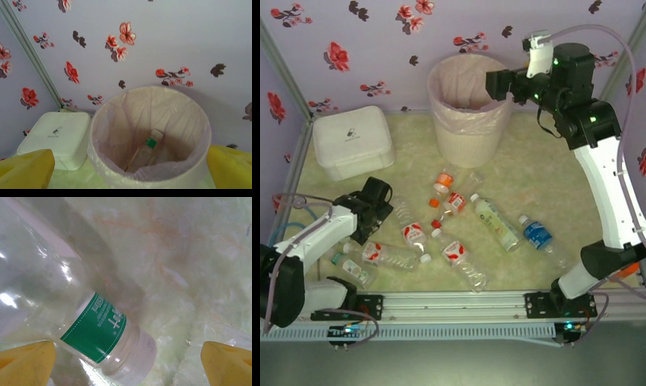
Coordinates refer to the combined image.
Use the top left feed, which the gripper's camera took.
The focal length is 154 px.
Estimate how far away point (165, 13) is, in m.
0.384
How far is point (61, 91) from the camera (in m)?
0.866
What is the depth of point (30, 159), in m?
0.076
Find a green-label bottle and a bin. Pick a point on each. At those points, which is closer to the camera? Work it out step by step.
Green-label bottle: pixel (151, 147), depth ≈ 49.7 cm
Bin: pixel (114, 118), depth ≈ 43.6 cm
Compare the depths: 43.6 < 49.7
Closer to the camera: bin
